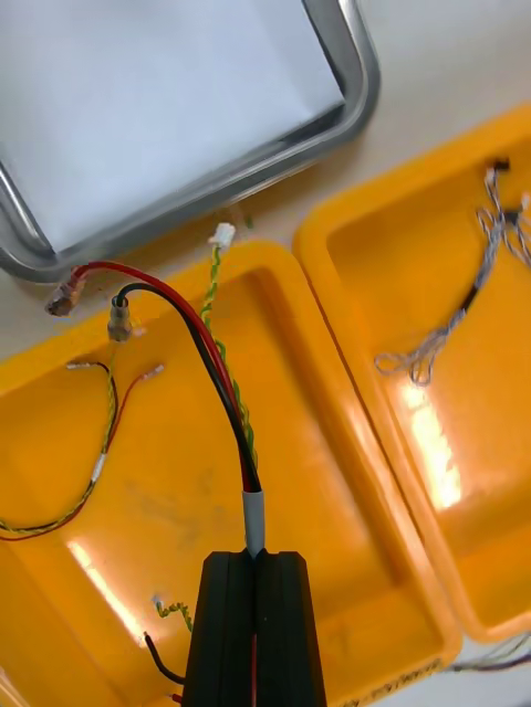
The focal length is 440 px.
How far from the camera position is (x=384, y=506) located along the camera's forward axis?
0.284 meters

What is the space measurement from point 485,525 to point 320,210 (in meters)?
0.310

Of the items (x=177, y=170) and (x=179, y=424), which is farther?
(x=179, y=424)

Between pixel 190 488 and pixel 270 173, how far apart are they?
233mm

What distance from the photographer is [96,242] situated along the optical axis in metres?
0.279

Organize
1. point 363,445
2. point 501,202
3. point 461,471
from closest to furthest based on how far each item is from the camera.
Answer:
point 363,445 → point 501,202 → point 461,471

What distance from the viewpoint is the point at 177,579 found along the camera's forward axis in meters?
0.355

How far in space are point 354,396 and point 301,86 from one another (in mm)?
198

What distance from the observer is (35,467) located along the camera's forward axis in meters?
0.321

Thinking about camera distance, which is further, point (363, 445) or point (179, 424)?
point (179, 424)

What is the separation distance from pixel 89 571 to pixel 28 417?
13.7 cm

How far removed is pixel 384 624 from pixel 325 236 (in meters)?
0.315

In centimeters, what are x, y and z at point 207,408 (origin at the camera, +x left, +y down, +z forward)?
(3.6, 4.1, 32.2)

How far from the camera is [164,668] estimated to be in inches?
14.64

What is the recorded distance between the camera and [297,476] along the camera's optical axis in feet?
1.124

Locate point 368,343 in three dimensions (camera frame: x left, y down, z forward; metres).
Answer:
(-0.083, -0.007, 0.322)

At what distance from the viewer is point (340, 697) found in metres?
0.317

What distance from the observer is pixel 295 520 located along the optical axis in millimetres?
352

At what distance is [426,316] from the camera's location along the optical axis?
321 mm

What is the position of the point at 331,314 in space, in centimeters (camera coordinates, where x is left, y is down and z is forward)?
(-4.3, -2.2, 24.9)

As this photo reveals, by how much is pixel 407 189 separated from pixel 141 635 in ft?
1.298

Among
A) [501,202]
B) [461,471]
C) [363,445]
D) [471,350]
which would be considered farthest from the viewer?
[461,471]

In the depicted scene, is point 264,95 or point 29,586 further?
point 29,586
